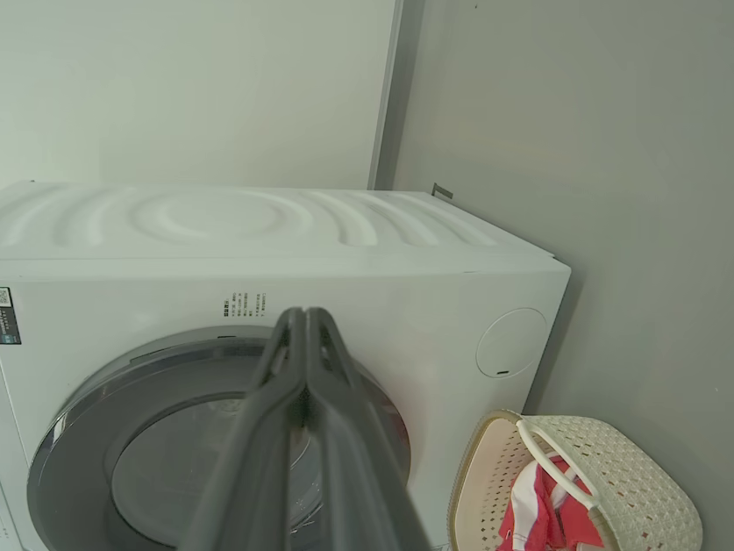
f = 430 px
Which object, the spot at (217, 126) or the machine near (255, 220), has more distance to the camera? The spot at (217, 126)
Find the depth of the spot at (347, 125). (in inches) Around 37 inches
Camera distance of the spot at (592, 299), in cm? Around 54 centimetres
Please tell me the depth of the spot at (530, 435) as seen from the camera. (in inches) Around 18 inches
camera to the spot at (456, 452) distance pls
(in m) Around 0.62 metres
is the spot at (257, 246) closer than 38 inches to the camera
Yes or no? Yes
